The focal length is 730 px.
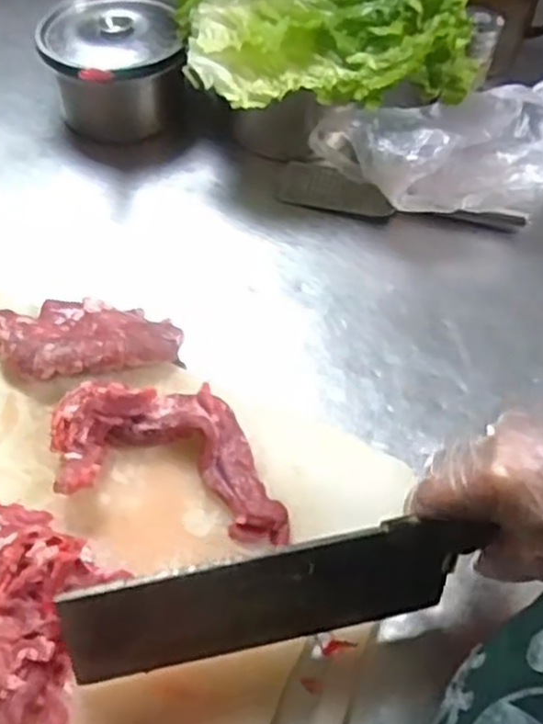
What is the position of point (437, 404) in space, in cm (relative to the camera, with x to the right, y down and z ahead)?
(12.1, 2.9, 56.6)

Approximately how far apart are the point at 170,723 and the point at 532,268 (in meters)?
0.461

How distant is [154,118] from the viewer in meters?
0.681

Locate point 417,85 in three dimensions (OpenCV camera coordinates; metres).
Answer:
(0.121, -0.229, 0.597)

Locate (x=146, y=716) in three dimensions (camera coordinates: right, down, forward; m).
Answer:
(-0.070, 0.192, 0.424)

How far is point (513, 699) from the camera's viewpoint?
0.920 ft

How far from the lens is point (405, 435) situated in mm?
545

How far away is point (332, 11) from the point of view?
0.602 metres

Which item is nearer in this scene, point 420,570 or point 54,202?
point 420,570

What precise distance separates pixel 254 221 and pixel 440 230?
16.7cm

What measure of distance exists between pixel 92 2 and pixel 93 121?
136 mm

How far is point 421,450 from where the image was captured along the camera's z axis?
54.0cm

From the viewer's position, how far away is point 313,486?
0.506 meters

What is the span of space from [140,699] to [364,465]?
20.3 centimetres

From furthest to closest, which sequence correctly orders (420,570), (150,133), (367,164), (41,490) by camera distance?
(150,133) → (367,164) → (41,490) → (420,570)

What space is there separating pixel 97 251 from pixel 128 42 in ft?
0.701

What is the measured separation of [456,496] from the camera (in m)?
0.384

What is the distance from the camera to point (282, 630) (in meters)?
0.449

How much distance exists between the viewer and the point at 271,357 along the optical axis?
56.4 cm

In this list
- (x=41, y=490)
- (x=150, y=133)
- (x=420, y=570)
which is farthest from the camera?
(x=150, y=133)

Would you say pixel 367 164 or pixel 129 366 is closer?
pixel 129 366

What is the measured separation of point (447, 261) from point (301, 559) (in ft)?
1.150

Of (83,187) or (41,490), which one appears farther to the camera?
(83,187)
